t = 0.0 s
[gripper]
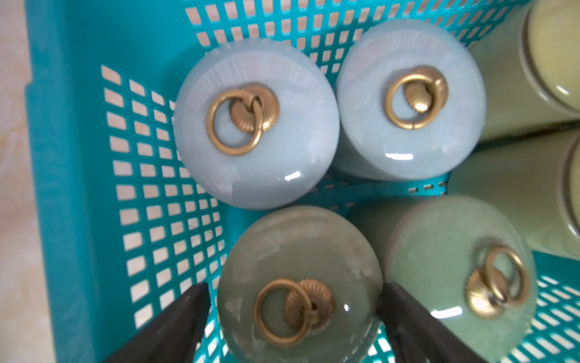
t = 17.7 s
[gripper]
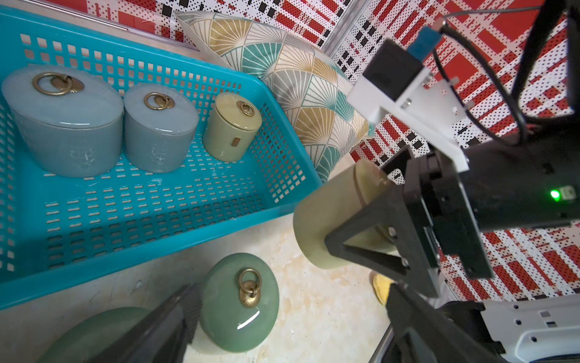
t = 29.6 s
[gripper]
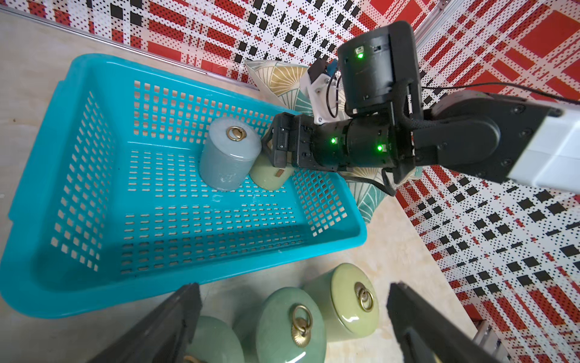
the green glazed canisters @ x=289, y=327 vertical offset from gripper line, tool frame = 11.8 cm down
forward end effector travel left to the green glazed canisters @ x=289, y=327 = 5.2 cm
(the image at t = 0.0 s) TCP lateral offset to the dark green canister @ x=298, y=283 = 0.2 cm right
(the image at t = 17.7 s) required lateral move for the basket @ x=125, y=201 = left
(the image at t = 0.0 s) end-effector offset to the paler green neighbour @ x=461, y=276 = 8.0 cm right, 0.6 cm up, 0.4 cm forward
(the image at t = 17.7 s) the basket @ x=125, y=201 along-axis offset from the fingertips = 15.5 cm
